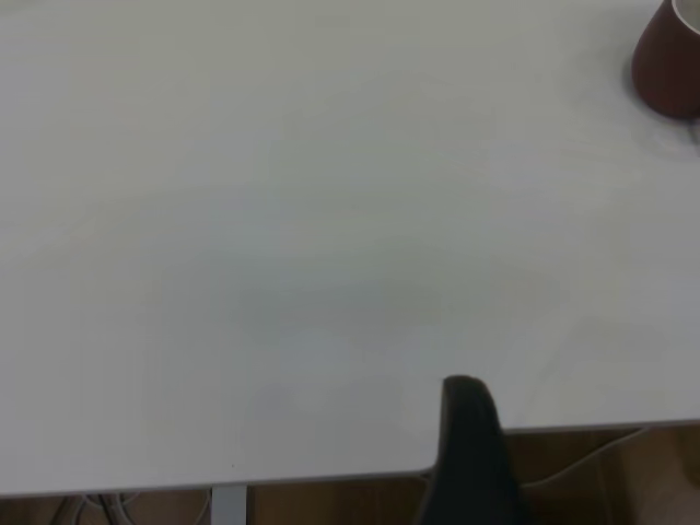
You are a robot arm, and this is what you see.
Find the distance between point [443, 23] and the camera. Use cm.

About 60.7 cm

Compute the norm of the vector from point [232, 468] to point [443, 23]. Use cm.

About 42.1 cm

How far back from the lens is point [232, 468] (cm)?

About 44.7 cm

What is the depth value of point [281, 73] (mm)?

About 585 mm

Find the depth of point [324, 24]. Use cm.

About 60.9 cm

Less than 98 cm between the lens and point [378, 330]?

Yes

